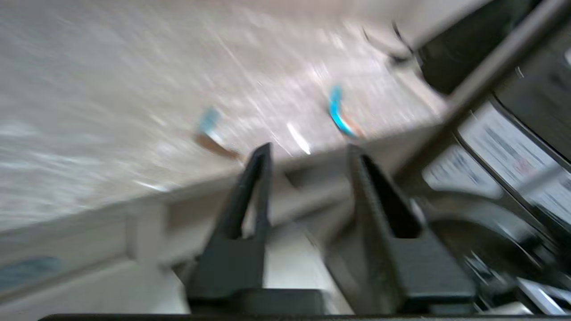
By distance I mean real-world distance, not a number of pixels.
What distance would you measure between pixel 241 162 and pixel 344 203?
0.810 meters

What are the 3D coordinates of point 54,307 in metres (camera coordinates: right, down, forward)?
(-0.415, 0.261, 0.523)

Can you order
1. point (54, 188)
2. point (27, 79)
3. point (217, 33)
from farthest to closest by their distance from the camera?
1. point (217, 33)
2. point (27, 79)
3. point (54, 188)

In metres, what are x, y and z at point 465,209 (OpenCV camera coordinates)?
(0.509, 0.132, 0.820)

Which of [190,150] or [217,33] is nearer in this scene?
[190,150]

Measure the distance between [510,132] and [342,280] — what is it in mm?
904

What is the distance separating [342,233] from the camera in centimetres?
128.0

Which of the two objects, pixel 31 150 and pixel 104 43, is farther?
pixel 104 43

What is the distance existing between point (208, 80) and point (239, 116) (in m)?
0.109

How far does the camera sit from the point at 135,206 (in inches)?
14.13

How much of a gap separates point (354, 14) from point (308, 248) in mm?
1018

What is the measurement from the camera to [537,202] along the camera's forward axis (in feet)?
2.221

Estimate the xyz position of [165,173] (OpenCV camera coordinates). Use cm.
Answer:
(-16.6, 1.4, 40.4)

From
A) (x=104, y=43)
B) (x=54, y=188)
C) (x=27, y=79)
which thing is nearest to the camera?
(x=54, y=188)

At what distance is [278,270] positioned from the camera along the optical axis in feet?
4.212

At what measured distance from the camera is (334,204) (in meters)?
1.231

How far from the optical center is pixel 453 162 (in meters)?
0.805

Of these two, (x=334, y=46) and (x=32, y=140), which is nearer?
(x=32, y=140)

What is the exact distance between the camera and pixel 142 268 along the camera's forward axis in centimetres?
61.3

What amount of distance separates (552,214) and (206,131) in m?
0.782

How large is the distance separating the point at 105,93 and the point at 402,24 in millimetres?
1188

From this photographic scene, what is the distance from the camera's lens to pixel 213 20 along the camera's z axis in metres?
0.743

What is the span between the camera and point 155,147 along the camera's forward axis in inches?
16.81
